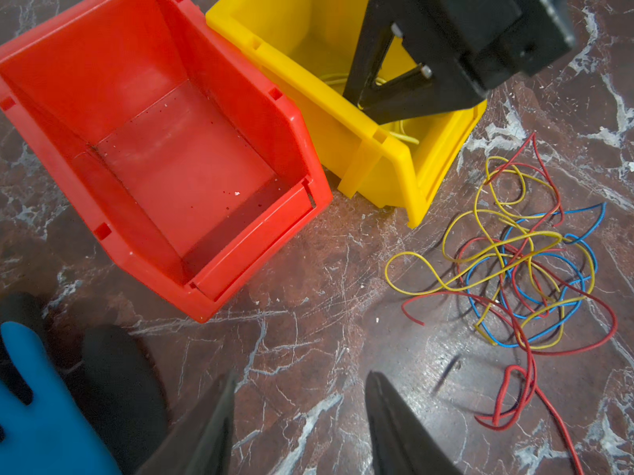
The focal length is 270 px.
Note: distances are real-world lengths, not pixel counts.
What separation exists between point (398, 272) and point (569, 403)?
0.151 m

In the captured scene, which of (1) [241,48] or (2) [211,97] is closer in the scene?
(1) [241,48]

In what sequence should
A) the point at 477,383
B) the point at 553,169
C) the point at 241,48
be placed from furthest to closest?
the point at 553,169, the point at 477,383, the point at 241,48

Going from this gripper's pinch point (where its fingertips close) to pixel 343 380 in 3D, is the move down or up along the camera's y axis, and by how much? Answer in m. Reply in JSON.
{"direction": "down", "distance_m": 0.047}

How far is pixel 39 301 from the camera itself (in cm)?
18.0

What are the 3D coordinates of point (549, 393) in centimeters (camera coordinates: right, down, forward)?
(17.1, 10.8, 21.0)

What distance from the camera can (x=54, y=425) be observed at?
14.1cm

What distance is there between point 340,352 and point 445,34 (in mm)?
183

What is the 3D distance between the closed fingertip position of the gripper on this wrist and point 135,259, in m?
0.095

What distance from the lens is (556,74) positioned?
0.285 metres

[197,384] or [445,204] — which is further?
[445,204]

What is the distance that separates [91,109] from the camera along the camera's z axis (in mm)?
187

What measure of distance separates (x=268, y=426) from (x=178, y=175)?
19.0 centimetres

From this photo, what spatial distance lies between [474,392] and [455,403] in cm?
1.7

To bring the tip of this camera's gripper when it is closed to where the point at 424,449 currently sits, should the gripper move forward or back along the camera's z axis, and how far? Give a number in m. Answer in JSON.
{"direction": "back", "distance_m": 0.032}

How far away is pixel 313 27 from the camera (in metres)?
0.253

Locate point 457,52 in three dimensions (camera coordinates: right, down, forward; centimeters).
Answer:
(5.7, -7.1, 11.2)

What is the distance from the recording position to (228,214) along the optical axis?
0.686ft

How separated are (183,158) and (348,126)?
0.468 feet

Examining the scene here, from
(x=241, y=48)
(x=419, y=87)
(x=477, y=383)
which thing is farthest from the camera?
(x=477, y=383)

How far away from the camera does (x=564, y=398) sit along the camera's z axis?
8.30 inches

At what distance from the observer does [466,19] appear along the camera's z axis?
0.100 metres

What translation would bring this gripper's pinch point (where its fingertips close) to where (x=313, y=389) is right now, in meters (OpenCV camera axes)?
(0.003, 0.051, 0.095)

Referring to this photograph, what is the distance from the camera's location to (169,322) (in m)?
0.188

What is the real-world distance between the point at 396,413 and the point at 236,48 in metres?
0.187

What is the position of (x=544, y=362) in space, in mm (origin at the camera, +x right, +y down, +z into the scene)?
(172, 89, 215)
